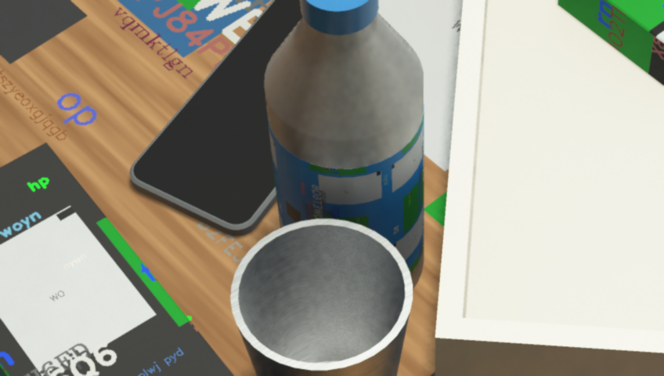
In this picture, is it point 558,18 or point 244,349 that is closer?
point 244,349

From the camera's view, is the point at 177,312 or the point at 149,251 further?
the point at 149,251

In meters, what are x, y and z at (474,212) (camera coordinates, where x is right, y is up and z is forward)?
(0.066, -0.012, 0.788)

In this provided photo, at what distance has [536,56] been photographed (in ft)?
2.78

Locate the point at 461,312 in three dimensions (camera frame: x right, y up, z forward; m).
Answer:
(0.051, -0.049, 0.668)

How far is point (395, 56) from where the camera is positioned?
0.66 m

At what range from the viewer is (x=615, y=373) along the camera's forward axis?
0.67m

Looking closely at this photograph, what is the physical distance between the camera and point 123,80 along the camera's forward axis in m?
0.85

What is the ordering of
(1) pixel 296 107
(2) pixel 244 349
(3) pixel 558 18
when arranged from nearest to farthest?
(1) pixel 296 107 → (2) pixel 244 349 → (3) pixel 558 18

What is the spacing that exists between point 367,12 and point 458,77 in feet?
0.39

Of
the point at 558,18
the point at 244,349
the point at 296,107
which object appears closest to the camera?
the point at 296,107

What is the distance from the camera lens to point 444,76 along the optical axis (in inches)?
33.26

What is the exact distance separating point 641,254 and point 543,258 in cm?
4.5

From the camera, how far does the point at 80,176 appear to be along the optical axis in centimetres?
81.6

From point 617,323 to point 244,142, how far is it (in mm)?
198

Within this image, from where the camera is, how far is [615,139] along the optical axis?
0.81 metres

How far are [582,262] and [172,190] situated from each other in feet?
0.64

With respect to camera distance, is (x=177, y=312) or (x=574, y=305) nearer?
(x=177, y=312)

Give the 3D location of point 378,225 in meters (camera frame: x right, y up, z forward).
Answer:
(0.020, -0.016, 0.709)

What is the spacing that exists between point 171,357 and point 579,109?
0.864 feet

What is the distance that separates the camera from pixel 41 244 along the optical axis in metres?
0.70

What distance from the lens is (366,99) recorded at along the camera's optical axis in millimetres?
655

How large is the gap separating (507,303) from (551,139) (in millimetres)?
98
